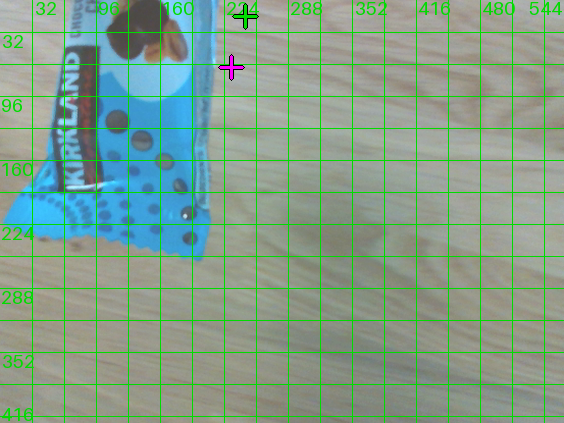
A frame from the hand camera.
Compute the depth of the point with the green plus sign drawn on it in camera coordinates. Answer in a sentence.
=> That's 10.6 inches.
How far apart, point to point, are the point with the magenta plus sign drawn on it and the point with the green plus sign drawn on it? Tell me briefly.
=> Roughly 0.9 inches.
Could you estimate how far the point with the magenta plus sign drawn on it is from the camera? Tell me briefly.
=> Approximately 10.6 inches.
